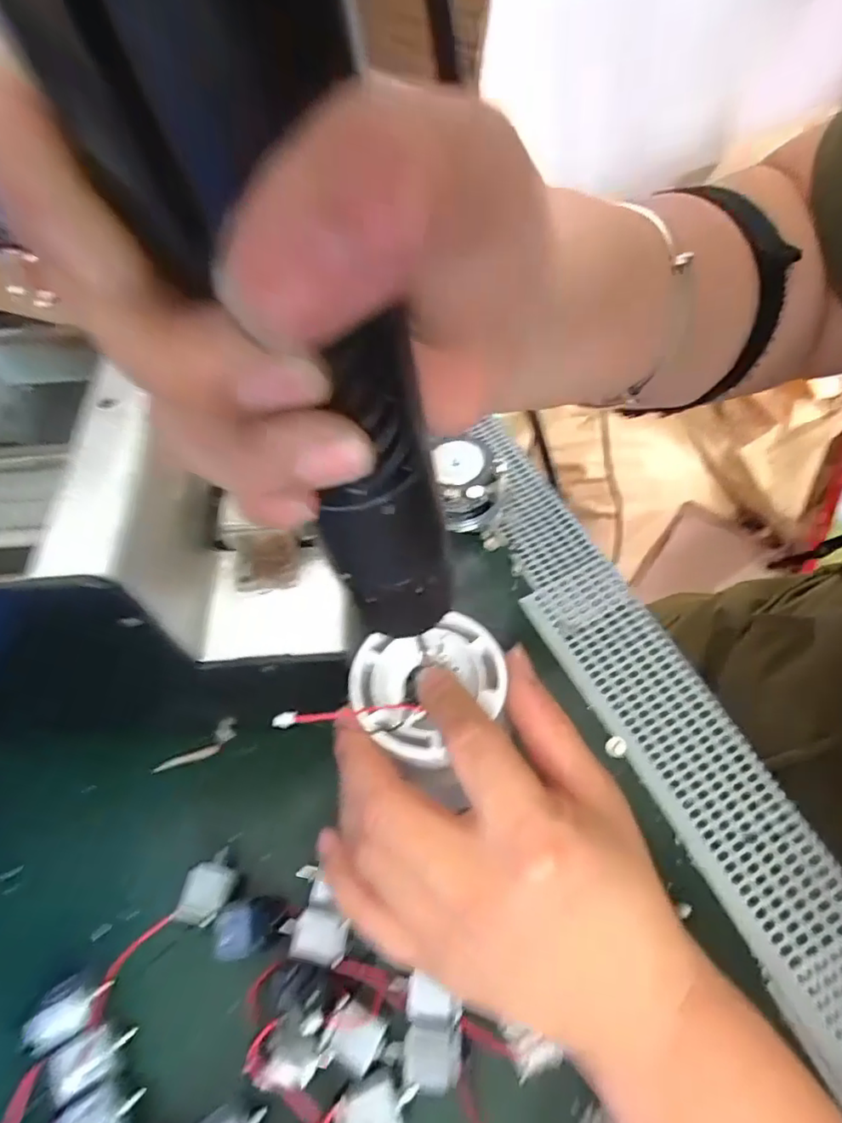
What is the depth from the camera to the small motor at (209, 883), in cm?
24.3
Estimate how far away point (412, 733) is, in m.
0.20
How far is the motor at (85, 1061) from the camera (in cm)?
21.1
